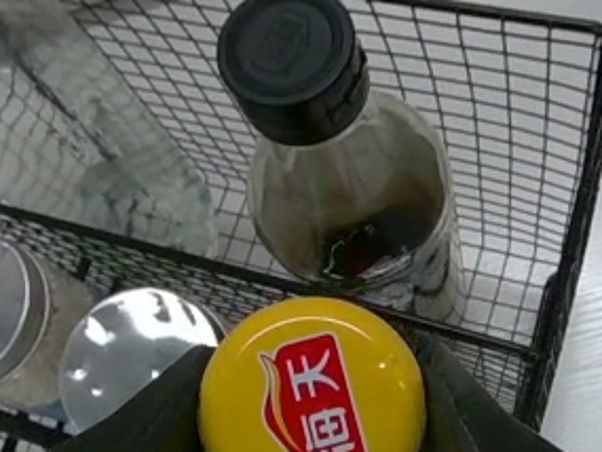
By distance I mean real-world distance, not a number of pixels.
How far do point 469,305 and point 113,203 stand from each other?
191 millimetres

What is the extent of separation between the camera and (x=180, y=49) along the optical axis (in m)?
0.539

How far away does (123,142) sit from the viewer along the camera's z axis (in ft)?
1.167

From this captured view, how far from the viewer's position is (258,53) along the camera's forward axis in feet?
0.594

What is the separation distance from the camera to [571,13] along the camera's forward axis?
19.16 inches

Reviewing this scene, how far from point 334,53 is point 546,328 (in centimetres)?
10.6

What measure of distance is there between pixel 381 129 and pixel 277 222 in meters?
0.050

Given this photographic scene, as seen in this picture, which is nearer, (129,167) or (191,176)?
(129,167)

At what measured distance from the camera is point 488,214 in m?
0.453

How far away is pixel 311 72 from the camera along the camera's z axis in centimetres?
17.7

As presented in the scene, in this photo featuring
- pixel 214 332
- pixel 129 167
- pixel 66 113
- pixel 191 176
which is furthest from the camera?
pixel 191 176

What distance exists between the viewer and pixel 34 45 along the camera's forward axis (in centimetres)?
27.9

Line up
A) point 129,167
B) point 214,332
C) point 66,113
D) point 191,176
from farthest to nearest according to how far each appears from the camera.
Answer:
point 191,176 > point 129,167 > point 66,113 > point 214,332

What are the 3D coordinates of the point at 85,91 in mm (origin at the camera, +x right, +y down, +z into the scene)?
(-78, -49, 312)

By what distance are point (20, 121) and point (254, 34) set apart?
5.21 inches

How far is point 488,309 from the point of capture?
43.2 cm

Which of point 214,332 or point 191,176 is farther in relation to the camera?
point 191,176

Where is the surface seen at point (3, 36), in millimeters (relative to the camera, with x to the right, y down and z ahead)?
(-92, -59, 266)

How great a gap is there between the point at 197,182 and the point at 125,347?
16.6 centimetres

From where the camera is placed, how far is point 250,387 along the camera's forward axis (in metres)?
0.119

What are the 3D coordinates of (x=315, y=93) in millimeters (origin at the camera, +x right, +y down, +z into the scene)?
(3, -27, 176)

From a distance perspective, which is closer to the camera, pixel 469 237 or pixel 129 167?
pixel 129 167

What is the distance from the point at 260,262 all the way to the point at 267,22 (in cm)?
26.1
